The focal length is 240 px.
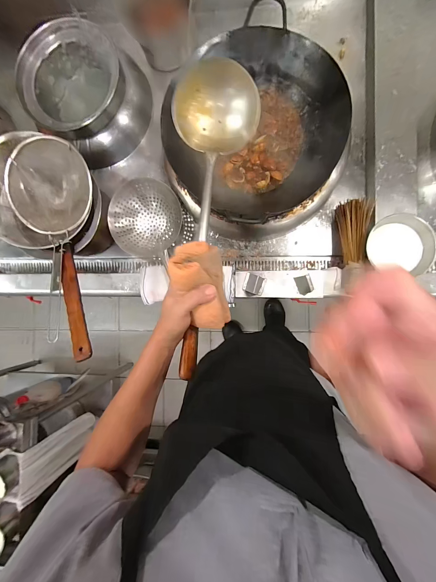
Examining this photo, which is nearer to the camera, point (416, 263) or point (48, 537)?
point (48, 537)

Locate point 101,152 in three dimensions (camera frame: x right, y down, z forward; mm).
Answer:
(-379, -450, 792)

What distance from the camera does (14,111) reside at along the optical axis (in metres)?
0.869

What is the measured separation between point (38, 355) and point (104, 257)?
52.90 inches

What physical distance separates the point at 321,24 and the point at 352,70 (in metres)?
0.181

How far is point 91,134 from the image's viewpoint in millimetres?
755

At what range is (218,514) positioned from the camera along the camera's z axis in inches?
7.56

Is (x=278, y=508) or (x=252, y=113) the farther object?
(x=252, y=113)

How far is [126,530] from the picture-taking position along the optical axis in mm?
199

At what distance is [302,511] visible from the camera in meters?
0.199

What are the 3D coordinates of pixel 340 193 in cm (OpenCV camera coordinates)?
(37.8, -30.1, 74.8)

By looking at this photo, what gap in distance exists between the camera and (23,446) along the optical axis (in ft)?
2.565

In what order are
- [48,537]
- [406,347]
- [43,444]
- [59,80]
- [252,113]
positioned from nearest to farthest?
[406,347], [48,537], [252,113], [59,80], [43,444]

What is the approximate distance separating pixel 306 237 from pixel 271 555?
4.041 ft

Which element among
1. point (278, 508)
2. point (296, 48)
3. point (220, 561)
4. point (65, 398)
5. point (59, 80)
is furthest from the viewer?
point (65, 398)

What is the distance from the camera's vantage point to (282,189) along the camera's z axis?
1.999 ft

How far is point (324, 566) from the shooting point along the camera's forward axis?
16.3 centimetres

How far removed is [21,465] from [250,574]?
97.9cm

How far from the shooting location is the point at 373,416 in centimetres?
15.2

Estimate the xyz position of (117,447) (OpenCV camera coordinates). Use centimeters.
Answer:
(-14.9, 23.1, 35.8)

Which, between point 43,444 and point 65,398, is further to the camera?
point 65,398

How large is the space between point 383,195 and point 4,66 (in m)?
1.413

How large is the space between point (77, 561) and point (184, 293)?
26.7cm
